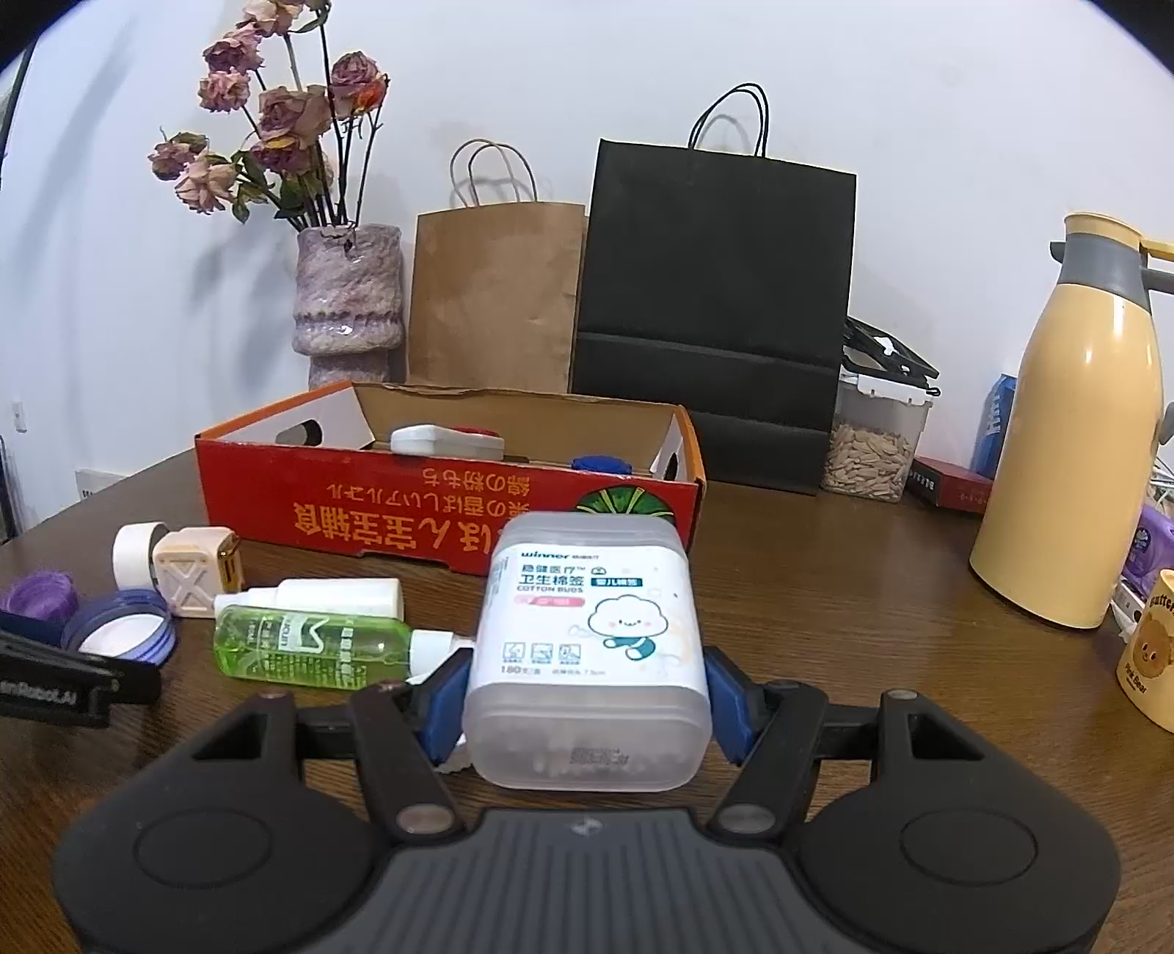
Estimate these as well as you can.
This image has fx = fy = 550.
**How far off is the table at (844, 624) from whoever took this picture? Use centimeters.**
Approximately 29.3 cm.

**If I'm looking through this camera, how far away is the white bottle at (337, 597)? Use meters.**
Approximately 0.228 m.

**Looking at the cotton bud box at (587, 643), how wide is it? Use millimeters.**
Approximately 54 mm.

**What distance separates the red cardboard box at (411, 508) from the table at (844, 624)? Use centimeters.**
Approximately 25.9 cm.

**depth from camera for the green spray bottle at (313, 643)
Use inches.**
Approximately 7.6 in.

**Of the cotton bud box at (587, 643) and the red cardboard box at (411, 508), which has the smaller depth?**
The cotton bud box.

